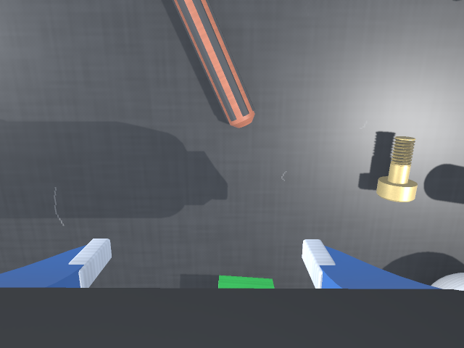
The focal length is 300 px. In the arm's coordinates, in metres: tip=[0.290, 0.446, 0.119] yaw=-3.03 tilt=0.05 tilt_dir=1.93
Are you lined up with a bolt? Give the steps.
Bolt: pixel (399, 173)
Where the gripper would land: (213, 199)
Error right in the image: about 0.099 m
Error up in the image: about 0.020 m
Image right, in the arm's axes = (cos(yaw), sin(yaw)) = (cos(-3.03), sin(-3.03)) = (-0.994, -0.111)
Image up, in the arm's axes = (-sin(yaw), cos(yaw)) = (0.111, -0.994)
Move = error right * image right + error up * image up = 0.099 * (-0.994, -0.111) + 0.020 * (0.111, -0.994) = (-0.096, -0.031) m
New position = tip + move = (0.290, 0.446) + (-0.096, -0.031) = (0.194, 0.415) m
Length of the move = sqrt((-0.096)^2 + (-0.031)^2) = 0.101 m
Lined up (within 0.02 m)? 0.101 >= 0.02, so no
